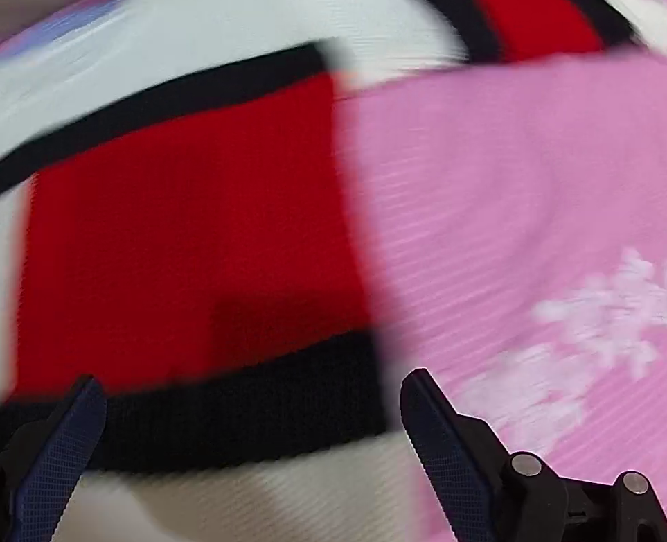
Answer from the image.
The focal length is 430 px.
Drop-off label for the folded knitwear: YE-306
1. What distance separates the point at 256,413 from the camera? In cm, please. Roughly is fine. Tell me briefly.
Somewhere near 14 cm.
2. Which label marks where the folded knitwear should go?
The folded knitwear should go to YE-306.
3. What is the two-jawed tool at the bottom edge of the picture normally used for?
Gripping and picking things up
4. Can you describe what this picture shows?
A gripper with two dark jaws is over knitted fabric in white, red and black, next to pink fabric with a white raised pattern.
